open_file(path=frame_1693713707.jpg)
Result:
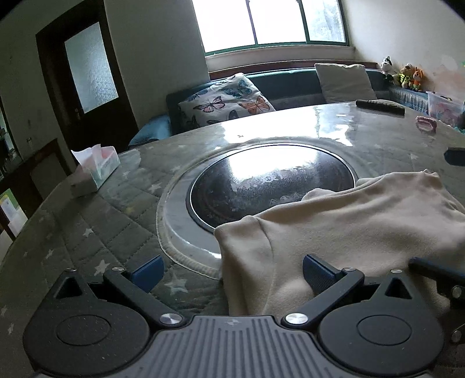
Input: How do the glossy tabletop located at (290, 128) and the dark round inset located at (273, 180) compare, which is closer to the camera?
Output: Should be the dark round inset.
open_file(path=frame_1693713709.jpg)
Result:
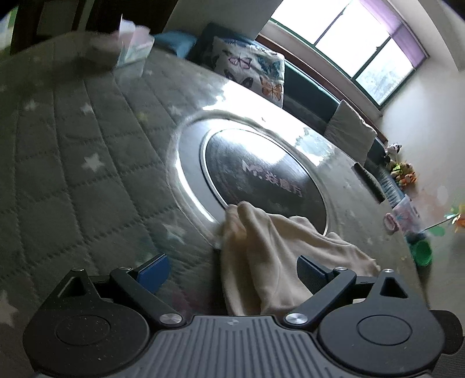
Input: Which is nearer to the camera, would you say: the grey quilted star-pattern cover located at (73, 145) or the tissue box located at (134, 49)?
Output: The grey quilted star-pattern cover is the nearer one.
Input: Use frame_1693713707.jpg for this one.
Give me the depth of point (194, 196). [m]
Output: Roughly 0.293 m.
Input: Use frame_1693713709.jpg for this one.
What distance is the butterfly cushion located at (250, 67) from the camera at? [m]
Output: It's roughly 1.288 m from the lens.
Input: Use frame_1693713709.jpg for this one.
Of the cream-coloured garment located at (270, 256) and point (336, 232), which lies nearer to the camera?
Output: Going with the cream-coloured garment located at (270, 256).
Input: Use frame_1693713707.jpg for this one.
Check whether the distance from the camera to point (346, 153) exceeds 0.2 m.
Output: yep
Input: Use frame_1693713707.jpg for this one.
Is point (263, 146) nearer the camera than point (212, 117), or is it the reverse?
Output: Going with point (263, 146).
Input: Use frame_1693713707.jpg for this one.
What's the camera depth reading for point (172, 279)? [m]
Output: It's about 0.182 m away.
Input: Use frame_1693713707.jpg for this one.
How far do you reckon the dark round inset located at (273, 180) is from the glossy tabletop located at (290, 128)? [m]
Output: Just about 0.214 m.
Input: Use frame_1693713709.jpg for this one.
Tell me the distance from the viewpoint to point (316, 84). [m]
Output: Depth: 1.649 m.
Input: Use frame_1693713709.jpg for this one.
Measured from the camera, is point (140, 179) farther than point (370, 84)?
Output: nope
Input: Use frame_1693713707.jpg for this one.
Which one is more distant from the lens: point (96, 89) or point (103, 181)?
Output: It would be point (96, 89).
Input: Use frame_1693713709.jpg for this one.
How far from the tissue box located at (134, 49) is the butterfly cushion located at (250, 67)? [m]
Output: My estimate is 1.241 m.
